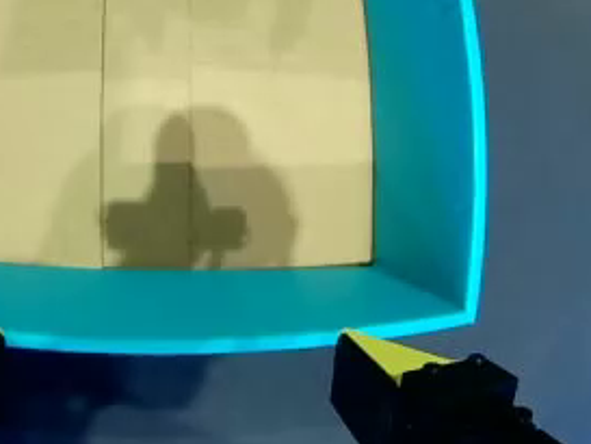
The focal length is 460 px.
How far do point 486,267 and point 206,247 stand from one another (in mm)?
267

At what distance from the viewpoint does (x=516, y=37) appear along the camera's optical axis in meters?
0.41

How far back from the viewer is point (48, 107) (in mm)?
293

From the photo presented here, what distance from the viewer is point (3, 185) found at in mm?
290

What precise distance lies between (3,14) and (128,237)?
0.20m

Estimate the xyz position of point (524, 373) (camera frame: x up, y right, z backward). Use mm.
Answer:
(-174, 271, -458)

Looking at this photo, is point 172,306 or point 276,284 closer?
point 172,306

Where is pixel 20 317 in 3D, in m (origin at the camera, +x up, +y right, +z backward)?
(-0.054, -0.139, -0.204)

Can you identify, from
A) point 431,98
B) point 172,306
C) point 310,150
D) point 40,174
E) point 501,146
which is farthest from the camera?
point 501,146

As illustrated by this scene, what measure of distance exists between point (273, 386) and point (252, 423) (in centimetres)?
4.0

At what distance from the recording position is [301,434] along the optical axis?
389 millimetres

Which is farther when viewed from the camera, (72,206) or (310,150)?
(310,150)

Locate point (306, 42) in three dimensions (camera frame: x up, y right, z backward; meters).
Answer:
(0.138, 0.013, -0.340)

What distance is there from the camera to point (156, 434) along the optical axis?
0.35 m

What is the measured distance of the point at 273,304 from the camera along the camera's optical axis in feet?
0.87

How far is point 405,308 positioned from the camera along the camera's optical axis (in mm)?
259

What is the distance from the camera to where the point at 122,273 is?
1.012 feet

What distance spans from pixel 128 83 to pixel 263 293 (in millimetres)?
179

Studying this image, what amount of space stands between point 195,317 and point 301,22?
0.777 ft

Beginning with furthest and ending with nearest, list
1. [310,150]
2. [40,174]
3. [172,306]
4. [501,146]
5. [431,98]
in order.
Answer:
1. [501,146]
2. [310,150]
3. [40,174]
4. [431,98]
5. [172,306]

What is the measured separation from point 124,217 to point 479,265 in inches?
9.57

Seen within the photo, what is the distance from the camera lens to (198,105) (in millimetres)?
324
